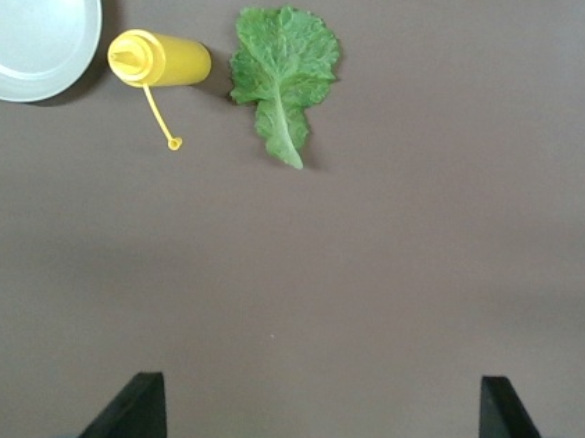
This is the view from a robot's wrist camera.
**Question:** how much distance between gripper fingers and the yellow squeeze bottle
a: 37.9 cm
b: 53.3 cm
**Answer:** a

